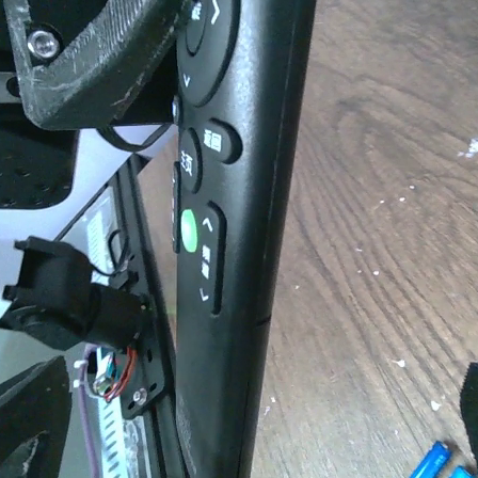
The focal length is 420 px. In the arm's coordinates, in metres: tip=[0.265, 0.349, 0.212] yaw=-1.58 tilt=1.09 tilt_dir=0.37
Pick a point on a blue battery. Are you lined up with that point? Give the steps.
Blue battery: pixel (439, 455)
Where the gripper would land if it went straight down: (281, 387)
Gap right in the picture ≈ -0.024 m, after correcting for the viewing angle (in raw pixels, the point is right of the landing spot)
Gap up in the picture ≈ -0.005 m
Picture right, in the arm's axes = (cos(yaw), sin(yaw)) = (cos(-1.58), sin(-1.58)) = (-0.009, -1.000)
Picture up, in the arm's axes = (-sin(yaw), cos(yaw)) = (1.000, -0.009)
Move = gap right * picture right + gap up * picture up = -0.024 * (-0.009, -1.000) + (-0.005) * (1.000, -0.009) = (-0.005, 0.024) m
Goal = tip + move = (0.265, 0.349) + (-0.005, 0.024) = (0.260, 0.373) m
Length of the move = sqrt((-0.005)^2 + 0.024^2) = 0.025 m
Lined up (within 0.02 m)? 0.025 >= 0.02, so no
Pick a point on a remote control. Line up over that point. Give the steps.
Remote control: pixel (244, 44)
Where the gripper would land if it went straight down: (281, 387)
Gap right in the picture ≈ 0.032 m, after correcting for the viewing angle (in raw pixels, the point is left of the landing spot)
Gap up in the picture ≈ 0.034 m
Picture right, in the arm's axes = (cos(yaw), sin(yaw)) = (cos(-1.58), sin(-1.58)) = (-0.009, -1.000)
Picture up, in the arm's axes = (-sin(yaw), cos(yaw)) = (1.000, -0.009)
Move = gap right * picture right + gap up * picture up = 0.032 * (-0.009, -1.000) + 0.034 * (1.000, -0.009) = (0.034, -0.032) m
Goal = tip + move = (0.265, 0.349) + (0.034, -0.032) = (0.299, 0.317) m
Length of the move = sqrt(0.034^2 + (-0.032)^2) = 0.047 m
Lined up already (within 0.02 m)? 0.047 >= 0.02, so no
